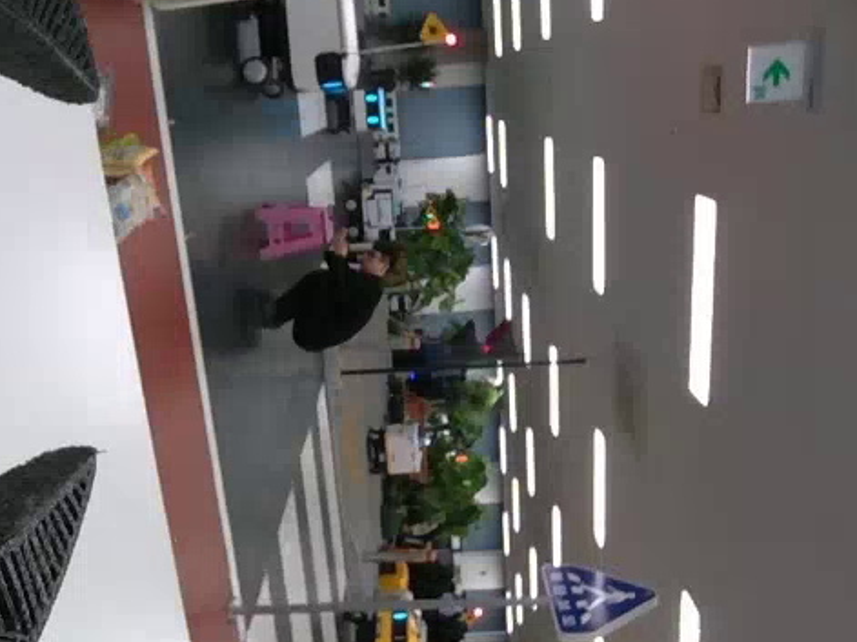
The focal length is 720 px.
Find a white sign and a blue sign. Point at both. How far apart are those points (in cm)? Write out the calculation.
White sign: pixel (776, 66), depth ~ 287.4 cm
Blue sign: pixel (594, 602), depth ~ 329.6 cm
Offset in the image plane ~ 245.0 cm
Depth offset = 329.6 - 287.4 = 42.2 cm
Distance = sqrt(offset in the image plane**2 + depth offset**2) = sqrt(245.0**2 + 42.2**2) = 248.6 cm
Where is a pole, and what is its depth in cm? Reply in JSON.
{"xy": [579, 361], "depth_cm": 762.1}
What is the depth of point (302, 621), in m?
5.236
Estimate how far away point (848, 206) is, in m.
2.756
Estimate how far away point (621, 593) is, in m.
3.338
